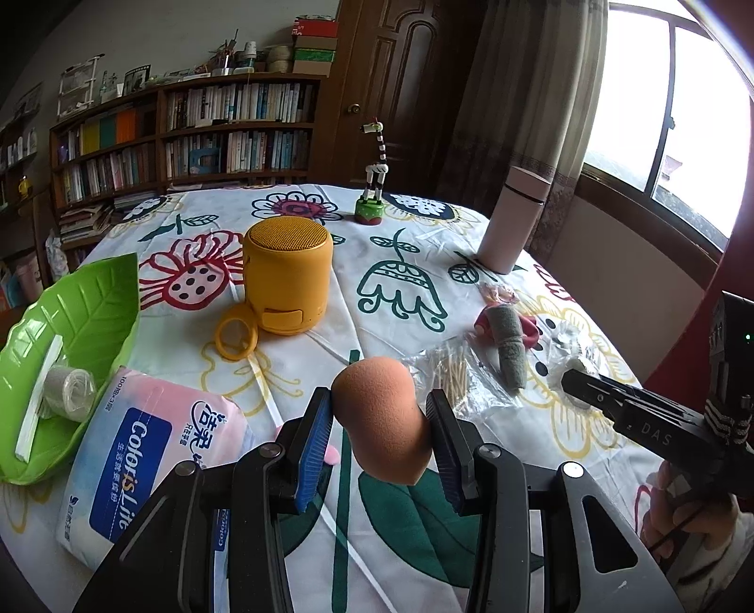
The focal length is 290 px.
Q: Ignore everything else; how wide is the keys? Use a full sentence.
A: I don't see any keys in this image.
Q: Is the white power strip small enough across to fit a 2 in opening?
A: There isn't a white power strip in this view.
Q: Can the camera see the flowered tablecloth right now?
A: yes
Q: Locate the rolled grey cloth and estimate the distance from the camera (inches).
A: (512, 344), 9.6 in
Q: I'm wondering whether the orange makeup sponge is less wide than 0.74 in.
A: no
